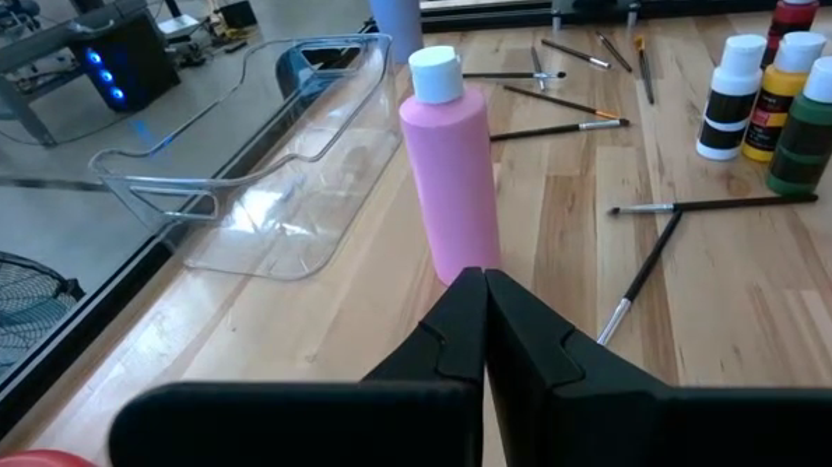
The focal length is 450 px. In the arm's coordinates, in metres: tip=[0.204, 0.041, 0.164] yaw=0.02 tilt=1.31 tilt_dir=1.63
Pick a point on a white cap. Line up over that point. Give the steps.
White cap: pixel (435, 67)
Spot straight below the gripper: below the picture
Offset right in the picture ≈ -0.013 m
Offset up in the picture ≈ 0.154 m
Picture right, in the arm's axes = (cos(yaw), sin(yaw)) = (cos(0.02), sin(0.02)) = (1.000, 0.020)
Picture up, in the arm's axes = (-sin(yaw), cos(yaw)) = (-0.020, 1.000)
Move = offset right × picture right + offset up × picture up = -0.013 × (1.000, 0.020) + 0.154 × (-0.020, 1.000) = (-0.016, 0.154) m
Target = tip + move = (0.204, 0.041) + (-0.016, 0.154) = (0.188, 0.195) m
Distance to move = √((-0.016)² + 0.154²) = 0.155 m
Lined up before moving (within 0.02 m)? 0.155 ≥ 0.02, so no
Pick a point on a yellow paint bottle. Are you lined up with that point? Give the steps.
Yellow paint bottle: pixel (801, 45)
Spot straight below the gripper: below the picture
Offset right in the picture ≈ 0.245 m
Offset up in the picture ≈ 0.259 m
Picture right, in the arm's axes = (cos(yaw), sin(yaw)) = (cos(0.02), sin(0.02)) = (1.000, 0.020)
Picture up, in the arm's axes = (-sin(yaw), cos(yaw)) = (-0.020, 1.000)
Move = offset right × picture right + offset up × picture up = 0.245 × (1.000, 0.020) + 0.259 × (-0.020, 1.000) = (0.240, 0.264) m
Target = tip + move = (0.204, 0.041) + (0.240, 0.264) = (0.444, 0.305) m
Distance to move = √(0.240² + 0.264²) = 0.357 m
Lined up (within 0.02 m)? 0.357 ≥ 0.02, so no
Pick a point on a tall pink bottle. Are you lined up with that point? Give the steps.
Tall pink bottle: pixel (445, 111)
Spot straight below the gripper: below the picture
Offset right in the picture ≈ -0.011 m
Offset up in the picture ≈ 0.155 m
Picture right, in the arm's axes = (cos(yaw), sin(yaw)) = (cos(0.02), sin(0.02)) = (1.000, 0.020)
Picture up, in the arm's axes = (-sin(yaw), cos(yaw)) = (-0.020, 1.000)
Move = offset right × picture right + offset up × picture up = -0.011 × (1.000, 0.020) + 0.155 × (-0.020, 1.000) = (-0.014, 0.155) m
Target = tip + move = (0.204, 0.041) + (-0.014, 0.155) = (0.190, 0.196) m
Distance to move = √((-0.014)² + 0.155²) = 0.156 m
Lined up (within 0.02 m)? 0.156 ≥ 0.02, so no
